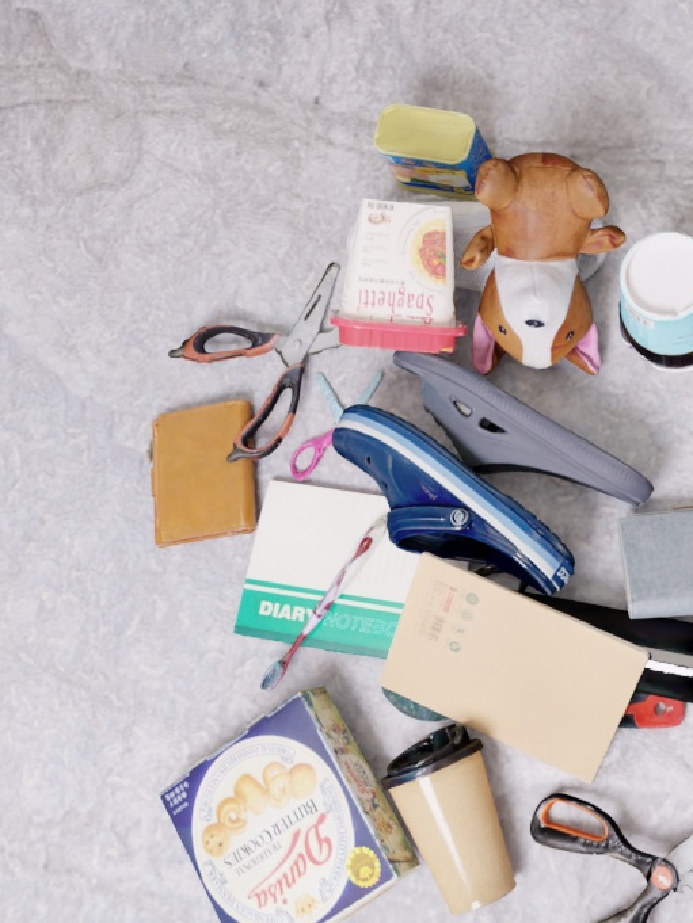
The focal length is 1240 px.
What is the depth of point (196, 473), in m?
1.179
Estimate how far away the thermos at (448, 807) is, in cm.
105.9
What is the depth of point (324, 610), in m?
1.122
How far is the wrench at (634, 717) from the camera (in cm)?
109.8
